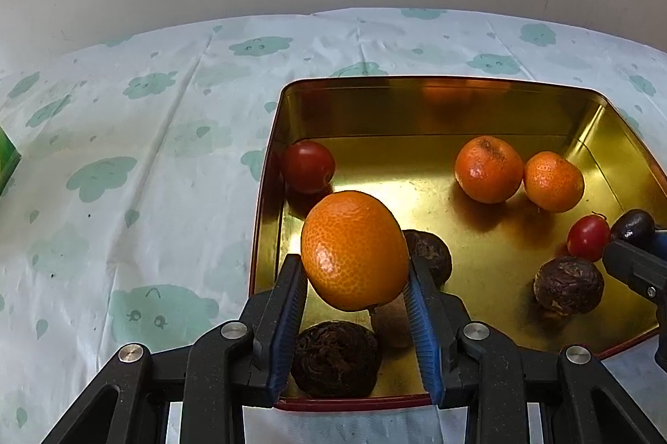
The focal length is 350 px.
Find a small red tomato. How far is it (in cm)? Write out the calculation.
Position in the image: (309, 165)
Endpoints: (295, 190), (319, 143)
Size in pixels = sqrt((319 - 295)^2 + (190 - 143)^2) = 53 px
Actual size: about 3.0 cm
Depth = focal length * actual size / size in pixels = 350 * 3.0 / 53 = 19.8 cm
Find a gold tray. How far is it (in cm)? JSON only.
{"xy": [394, 134], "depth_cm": 24.5}
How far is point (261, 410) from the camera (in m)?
0.124
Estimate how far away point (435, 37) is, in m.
0.365
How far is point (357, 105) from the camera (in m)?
0.229
